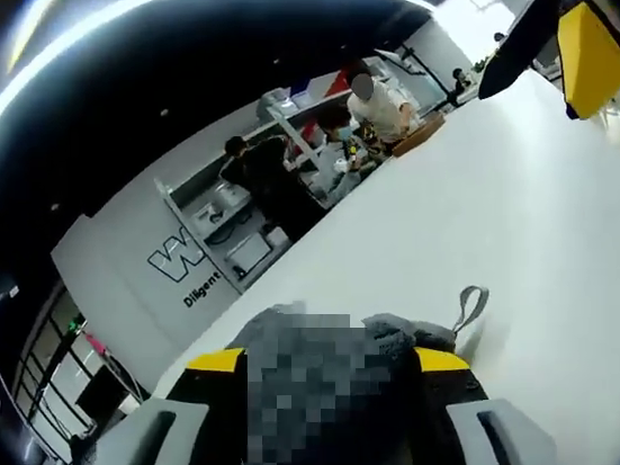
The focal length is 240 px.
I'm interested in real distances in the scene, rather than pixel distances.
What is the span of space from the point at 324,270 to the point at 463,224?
300mm

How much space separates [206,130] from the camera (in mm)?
2819

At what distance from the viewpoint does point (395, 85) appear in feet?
13.02

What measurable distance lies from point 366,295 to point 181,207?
8.875 feet

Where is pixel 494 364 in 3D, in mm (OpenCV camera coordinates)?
(104, 73, 89)

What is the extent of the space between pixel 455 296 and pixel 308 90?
4386mm

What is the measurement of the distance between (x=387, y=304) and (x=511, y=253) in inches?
5.24

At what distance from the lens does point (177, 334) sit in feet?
7.05

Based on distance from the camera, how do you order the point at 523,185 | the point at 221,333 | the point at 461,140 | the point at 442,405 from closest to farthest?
1. the point at 442,405
2. the point at 523,185
3. the point at 461,140
4. the point at 221,333

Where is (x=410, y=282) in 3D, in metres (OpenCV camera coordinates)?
(0.105, 0.051, 0.231)

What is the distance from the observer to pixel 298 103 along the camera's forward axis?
280.2cm

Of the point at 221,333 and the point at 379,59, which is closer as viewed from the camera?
the point at 221,333

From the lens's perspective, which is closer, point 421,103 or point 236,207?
point 236,207

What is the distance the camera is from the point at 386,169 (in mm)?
1131

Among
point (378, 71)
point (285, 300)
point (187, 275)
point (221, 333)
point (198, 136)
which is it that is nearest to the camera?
point (285, 300)

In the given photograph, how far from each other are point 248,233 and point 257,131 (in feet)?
3.86

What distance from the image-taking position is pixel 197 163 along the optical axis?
268.5cm

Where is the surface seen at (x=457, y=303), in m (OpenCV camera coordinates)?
(0.114, 0.054, 0.154)

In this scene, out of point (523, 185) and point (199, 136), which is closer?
point (523, 185)

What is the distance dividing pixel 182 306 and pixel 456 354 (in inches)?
107.31

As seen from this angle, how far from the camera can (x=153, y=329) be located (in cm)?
203.9

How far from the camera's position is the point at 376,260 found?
34.1cm

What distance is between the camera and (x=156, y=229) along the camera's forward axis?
92.02 inches
